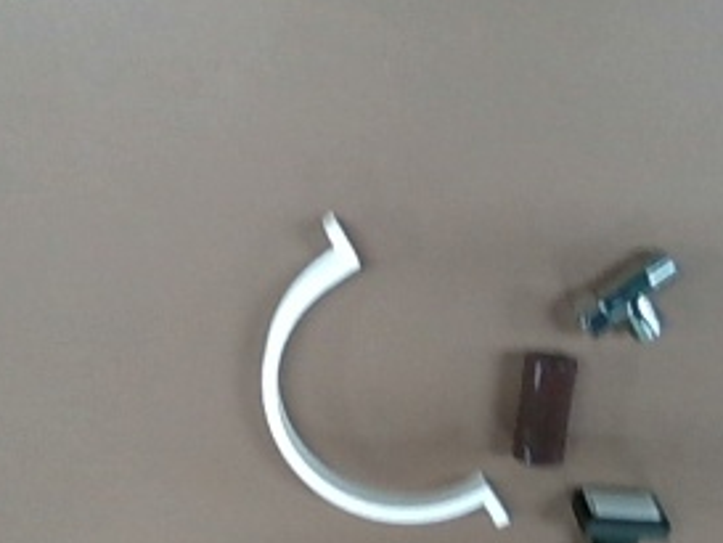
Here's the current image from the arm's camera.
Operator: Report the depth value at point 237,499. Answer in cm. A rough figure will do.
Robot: The camera is 59 cm from point 237,499.
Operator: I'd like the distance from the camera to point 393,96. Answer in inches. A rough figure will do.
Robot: Roughly 22 in.
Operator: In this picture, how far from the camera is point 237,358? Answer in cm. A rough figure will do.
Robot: Its depth is about 57 cm.
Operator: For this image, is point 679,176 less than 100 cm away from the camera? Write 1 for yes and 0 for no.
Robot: 1
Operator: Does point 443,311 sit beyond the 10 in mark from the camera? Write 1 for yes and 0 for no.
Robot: 1
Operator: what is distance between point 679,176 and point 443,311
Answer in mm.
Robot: About 148 mm.
